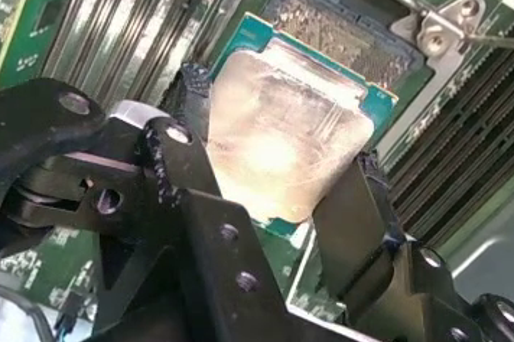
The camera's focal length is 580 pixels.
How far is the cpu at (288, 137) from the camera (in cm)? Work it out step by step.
Real size ≈ 4.1 cm
Endpoints: (209, 91), (342, 168)
Size in the image = sqrt((342 - 209)^2 + (168 - 91)^2) = 154 px
Depth = focal length * real size / size in the image = 580 * 4.1 / 154 = 15.4 cm
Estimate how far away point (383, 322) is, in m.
0.107
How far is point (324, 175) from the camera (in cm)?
15.1
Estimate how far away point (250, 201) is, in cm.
15.4
